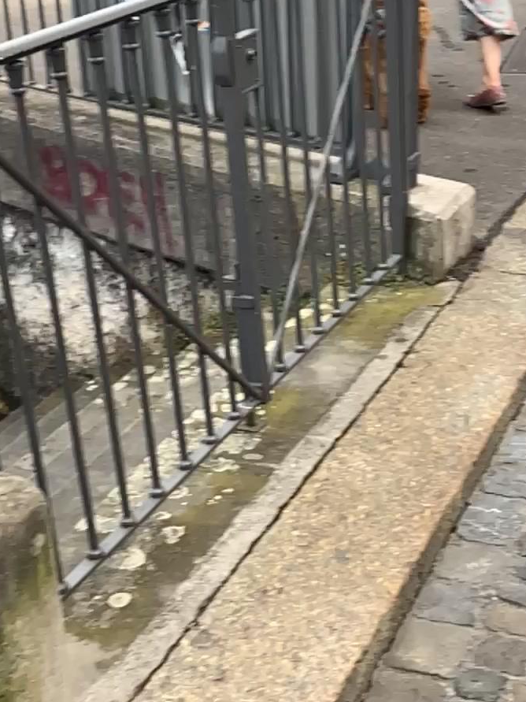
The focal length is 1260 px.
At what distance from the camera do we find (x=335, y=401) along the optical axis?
2.95 metres

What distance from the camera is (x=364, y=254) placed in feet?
12.6

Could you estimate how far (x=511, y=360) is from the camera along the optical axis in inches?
125

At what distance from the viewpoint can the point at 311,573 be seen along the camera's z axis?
7.87ft

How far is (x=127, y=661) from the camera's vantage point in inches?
85.3

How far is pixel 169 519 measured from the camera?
259 cm

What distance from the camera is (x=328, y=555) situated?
8.05ft

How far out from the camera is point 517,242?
3.88 m
